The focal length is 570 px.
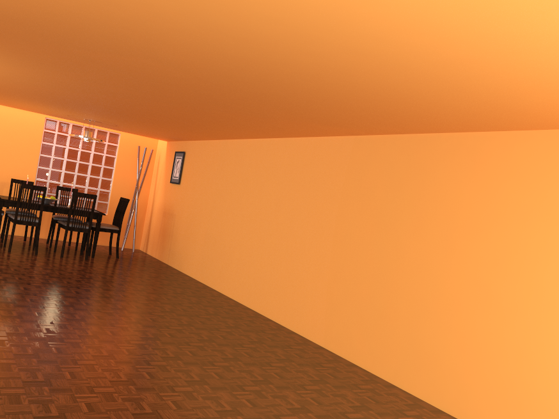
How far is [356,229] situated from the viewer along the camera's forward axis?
4387 millimetres

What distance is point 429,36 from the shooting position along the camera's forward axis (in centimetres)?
198

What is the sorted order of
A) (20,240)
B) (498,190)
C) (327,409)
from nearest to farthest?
(327,409) < (498,190) < (20,240)

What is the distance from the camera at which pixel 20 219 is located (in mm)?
6471

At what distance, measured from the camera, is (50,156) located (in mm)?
8092

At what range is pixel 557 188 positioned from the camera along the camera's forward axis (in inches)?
119

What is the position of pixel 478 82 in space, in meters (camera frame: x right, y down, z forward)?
(0.85, -0.54, 2.44)

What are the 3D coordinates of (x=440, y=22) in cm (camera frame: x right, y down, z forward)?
(51, -60, 183)

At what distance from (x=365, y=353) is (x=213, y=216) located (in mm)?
3101

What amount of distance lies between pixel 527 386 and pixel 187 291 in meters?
3.73

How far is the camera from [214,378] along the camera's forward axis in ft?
10.7

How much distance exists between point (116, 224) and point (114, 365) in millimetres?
4676

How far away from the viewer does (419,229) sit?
3825 mm

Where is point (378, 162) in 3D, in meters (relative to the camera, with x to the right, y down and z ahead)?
(0.75, -0.35, 4.28)

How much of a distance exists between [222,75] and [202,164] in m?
4.08

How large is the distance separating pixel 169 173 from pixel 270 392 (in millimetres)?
5451

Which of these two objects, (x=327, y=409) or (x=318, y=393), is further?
(x=318, y=393)

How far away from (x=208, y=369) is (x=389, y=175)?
1.89 meters

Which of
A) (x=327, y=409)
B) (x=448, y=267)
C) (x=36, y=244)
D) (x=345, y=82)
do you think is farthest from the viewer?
(x=36, y=244)

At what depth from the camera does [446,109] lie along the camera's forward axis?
3068mm

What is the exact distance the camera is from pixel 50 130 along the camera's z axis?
26.4 feet

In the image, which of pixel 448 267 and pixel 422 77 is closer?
pixel 422 77

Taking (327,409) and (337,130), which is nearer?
(327,409)
